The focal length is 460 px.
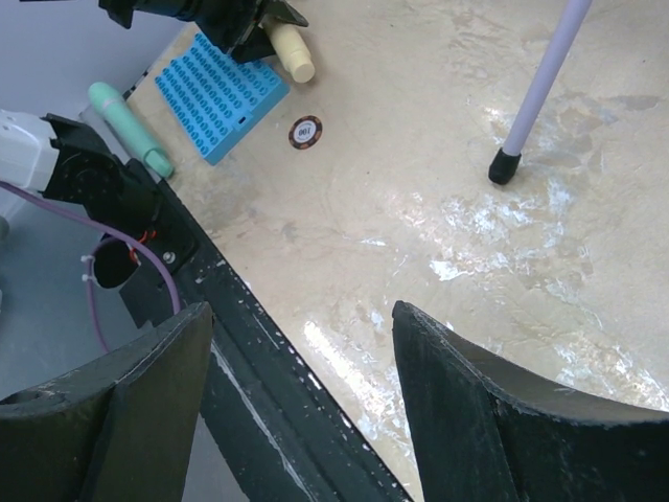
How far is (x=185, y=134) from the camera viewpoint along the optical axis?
1.895 feet

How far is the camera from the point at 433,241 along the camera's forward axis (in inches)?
15.28

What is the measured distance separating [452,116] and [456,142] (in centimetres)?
2.8

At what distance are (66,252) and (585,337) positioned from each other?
0.610 metres

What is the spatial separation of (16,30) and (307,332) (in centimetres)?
57.5

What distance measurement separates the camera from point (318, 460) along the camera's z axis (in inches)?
14.25

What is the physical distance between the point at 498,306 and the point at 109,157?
1.260 feet

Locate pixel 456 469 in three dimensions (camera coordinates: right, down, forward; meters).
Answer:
(0.024, 0.044, 0.092)

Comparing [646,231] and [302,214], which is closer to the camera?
[646,231]

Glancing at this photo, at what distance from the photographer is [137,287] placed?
51.5cm

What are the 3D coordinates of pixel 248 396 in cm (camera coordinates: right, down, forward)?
(-7.9, 13.3, 40.6)

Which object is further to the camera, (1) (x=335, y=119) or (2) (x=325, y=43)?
(2) (x=325, y=43)

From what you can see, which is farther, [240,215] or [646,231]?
[240,215]

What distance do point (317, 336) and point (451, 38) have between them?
0.312 metres

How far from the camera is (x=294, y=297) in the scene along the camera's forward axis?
1.402ft

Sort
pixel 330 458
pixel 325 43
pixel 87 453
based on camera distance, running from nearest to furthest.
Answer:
1. pixel 87 453
2. pixel 330 458
3. pixel 325 43

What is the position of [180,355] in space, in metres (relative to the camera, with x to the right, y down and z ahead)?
(-0.039, 0.026, 0.110)

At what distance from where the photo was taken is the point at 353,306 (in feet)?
1.309

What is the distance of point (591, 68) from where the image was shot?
0.380 metres

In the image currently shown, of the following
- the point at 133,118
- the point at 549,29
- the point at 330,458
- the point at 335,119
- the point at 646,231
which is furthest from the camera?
the point at 133,118

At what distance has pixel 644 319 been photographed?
30.9cm

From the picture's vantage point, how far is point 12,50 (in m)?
0.590

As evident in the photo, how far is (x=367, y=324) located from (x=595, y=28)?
30.9cm
